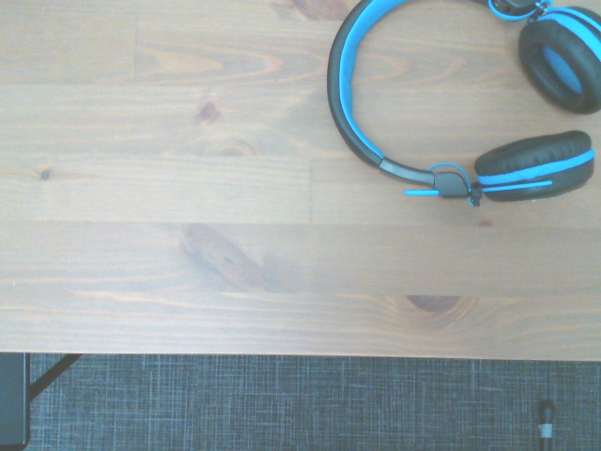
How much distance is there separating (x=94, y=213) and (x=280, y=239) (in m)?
0.126

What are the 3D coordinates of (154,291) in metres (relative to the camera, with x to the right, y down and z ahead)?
(-0.099, 0.048, 0.382)

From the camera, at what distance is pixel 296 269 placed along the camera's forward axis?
382 mm

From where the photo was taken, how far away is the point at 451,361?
1097 millimetres

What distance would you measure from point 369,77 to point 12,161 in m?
0.247

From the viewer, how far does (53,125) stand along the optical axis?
1.273ft

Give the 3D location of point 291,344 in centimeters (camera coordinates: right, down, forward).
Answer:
(-0.7, 8.3, 37.9)

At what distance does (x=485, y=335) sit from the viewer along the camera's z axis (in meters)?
0.376

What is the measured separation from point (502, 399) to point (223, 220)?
0.896 m

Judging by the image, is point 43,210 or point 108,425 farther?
point 108,425

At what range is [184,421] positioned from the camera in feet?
3.601

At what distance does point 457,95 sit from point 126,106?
0.224 meters

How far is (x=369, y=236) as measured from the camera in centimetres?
38.2

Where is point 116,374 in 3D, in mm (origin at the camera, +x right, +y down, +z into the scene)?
(-356, 297, 1104)

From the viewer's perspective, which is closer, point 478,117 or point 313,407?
point 478,117

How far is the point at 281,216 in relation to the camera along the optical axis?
1.259ft

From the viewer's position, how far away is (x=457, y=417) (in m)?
1.090

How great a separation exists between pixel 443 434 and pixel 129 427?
59.9 cm

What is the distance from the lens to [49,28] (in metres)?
0.391

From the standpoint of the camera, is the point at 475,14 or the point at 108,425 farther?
the point at 108,425

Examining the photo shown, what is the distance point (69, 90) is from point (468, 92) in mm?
270
